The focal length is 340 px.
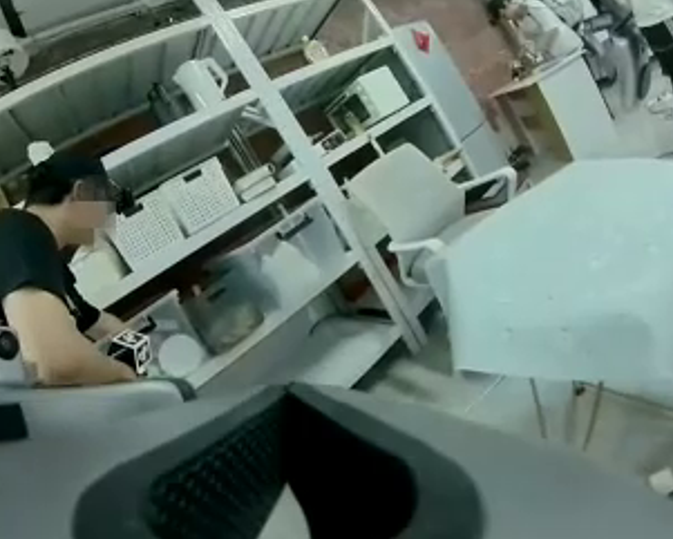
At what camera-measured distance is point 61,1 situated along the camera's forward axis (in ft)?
3.526

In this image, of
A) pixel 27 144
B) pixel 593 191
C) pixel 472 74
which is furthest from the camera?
pixel 472 74

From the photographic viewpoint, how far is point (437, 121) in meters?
1.927

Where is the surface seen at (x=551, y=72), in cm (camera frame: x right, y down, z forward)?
(167.3, -140.1, 210.5)

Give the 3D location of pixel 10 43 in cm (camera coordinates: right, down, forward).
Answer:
(-127.9, -86.4, 76.6)

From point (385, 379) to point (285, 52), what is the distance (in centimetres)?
214.6

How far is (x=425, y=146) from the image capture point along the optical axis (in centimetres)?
207.5

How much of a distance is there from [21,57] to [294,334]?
1995 mm

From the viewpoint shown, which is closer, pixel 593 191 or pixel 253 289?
pixel 593 191

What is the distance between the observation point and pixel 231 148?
1.813m

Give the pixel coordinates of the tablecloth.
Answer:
[622, 267]

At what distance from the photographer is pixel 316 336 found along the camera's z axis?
6.502 ft

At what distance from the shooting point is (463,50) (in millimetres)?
3167

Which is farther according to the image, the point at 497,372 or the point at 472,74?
the point at 472,74

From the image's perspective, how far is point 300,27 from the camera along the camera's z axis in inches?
72.41

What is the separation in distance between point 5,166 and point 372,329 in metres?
2.018

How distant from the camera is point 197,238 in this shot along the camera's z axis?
1158 millimetres

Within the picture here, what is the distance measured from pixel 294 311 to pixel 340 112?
1.239 m
